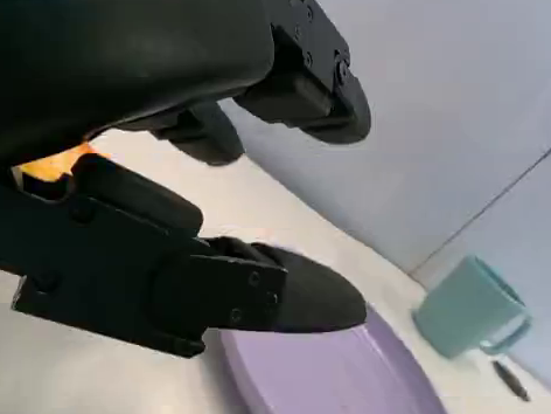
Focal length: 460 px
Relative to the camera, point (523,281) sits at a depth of 62 centimetres.
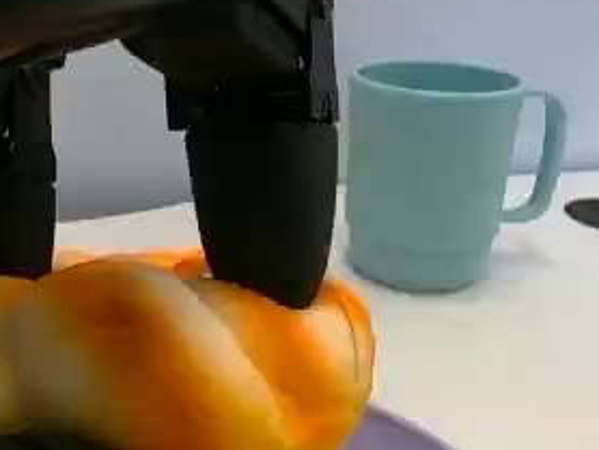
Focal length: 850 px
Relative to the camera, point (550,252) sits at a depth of 46 centimetres.
